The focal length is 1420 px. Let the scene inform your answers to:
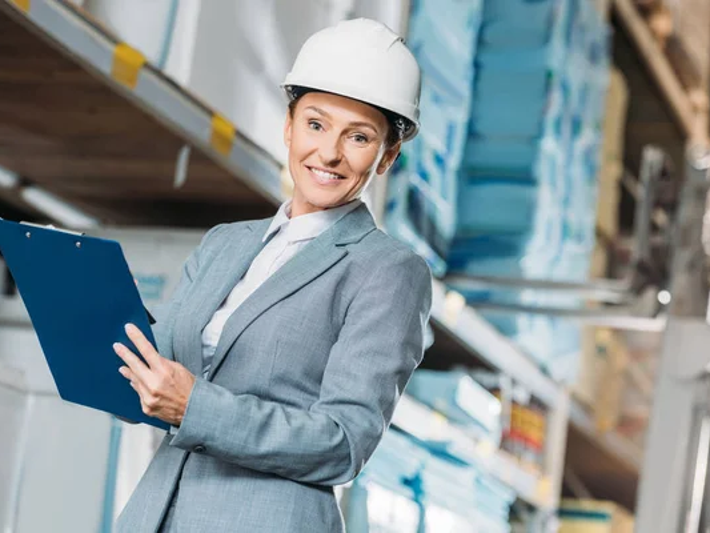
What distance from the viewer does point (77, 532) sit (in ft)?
9.68

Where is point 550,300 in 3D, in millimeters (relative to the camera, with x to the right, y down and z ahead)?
(859, 149, 6248)

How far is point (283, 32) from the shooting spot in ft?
10.9

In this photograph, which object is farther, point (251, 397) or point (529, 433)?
point (529, 433)

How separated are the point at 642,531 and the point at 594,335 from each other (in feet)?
7.39

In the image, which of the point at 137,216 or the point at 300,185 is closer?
the point at 300,185

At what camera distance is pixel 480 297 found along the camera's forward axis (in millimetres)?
5421

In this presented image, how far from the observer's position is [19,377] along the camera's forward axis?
266cm

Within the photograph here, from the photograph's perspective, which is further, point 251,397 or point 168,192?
point 168,192

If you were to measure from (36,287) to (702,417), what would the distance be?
12.5 feet

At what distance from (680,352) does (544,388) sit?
94cm

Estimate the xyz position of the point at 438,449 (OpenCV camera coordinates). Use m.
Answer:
(0.27, 0.58, 4.51)

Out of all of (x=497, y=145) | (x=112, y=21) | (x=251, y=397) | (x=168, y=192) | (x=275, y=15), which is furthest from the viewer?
(x=497, y=145)

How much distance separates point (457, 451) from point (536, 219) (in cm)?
100

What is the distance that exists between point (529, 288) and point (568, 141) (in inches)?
36.7

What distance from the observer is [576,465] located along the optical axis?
26.4 feet

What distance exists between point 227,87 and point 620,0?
3.85 m

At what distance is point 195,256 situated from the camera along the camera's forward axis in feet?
6.20

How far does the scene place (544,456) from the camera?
621 cm

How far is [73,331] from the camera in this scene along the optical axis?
160 cm

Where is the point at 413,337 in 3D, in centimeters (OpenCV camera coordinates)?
(7, 8, 169)

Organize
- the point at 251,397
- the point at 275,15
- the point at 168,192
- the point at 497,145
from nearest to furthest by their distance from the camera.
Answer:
the point at 251,397
the point at 275,15
the point at 168,192
the point at 497,145

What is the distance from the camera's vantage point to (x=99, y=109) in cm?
314
